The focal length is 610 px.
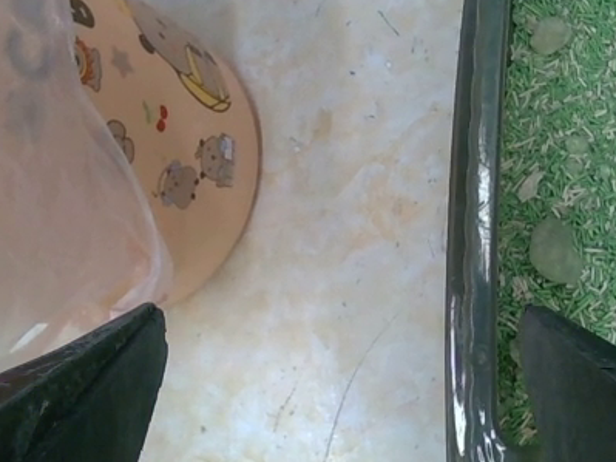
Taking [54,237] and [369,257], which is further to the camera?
[369,257]

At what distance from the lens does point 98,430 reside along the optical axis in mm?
110

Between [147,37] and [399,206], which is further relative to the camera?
[399,206]

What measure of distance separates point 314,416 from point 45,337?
0.563ft

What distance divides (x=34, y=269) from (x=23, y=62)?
0.269 ft

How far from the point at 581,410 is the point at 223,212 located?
301 mm

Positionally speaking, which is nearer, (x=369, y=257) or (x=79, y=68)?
(x=79, y=68)

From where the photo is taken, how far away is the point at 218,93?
1.248ft

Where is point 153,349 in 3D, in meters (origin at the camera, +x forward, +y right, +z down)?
(0.141, -0.035, 0.027)

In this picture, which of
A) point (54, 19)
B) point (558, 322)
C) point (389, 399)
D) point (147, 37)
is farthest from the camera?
point (389, 399)

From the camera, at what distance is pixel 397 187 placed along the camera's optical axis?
368mm

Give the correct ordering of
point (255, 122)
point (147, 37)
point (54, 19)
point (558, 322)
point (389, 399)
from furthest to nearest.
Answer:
point (255, 122) > point (389, 399) > point (147, 37) > point (54, 19) > point (558, 322)

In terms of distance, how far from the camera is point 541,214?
0.286 m

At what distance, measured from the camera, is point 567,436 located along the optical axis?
11.4 centimetres

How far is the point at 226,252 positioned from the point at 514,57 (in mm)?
220

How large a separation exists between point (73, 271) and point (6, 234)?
1.41 inches

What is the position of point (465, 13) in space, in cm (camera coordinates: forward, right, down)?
(28.6, 7.6, -10.5)

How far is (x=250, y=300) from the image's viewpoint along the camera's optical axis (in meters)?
0.415

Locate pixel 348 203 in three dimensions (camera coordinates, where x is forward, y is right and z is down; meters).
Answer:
(0.385, 0.026, -0.018)

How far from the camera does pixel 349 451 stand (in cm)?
36.3

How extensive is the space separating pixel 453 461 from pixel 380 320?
0.120m

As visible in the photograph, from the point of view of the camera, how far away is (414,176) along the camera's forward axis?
36.3 cm

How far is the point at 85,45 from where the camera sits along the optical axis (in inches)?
10.98
